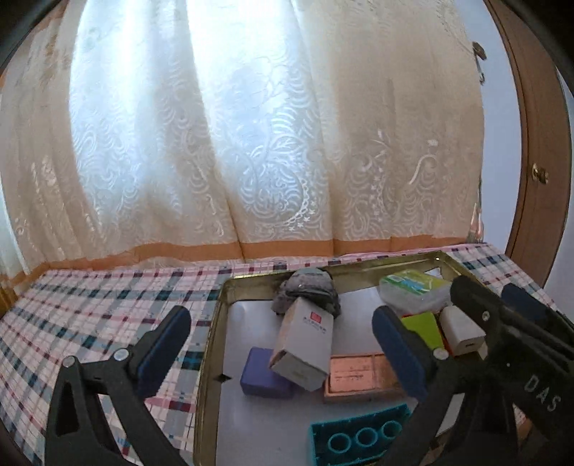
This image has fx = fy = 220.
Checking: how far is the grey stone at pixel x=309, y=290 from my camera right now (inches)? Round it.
8
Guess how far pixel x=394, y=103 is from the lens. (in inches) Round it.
9
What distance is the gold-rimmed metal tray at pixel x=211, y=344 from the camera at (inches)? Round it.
6
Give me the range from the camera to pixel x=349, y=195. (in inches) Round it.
12
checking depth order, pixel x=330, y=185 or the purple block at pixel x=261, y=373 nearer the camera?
purple block at pixel x=261, y=373
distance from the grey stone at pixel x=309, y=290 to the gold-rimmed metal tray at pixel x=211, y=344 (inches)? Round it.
4
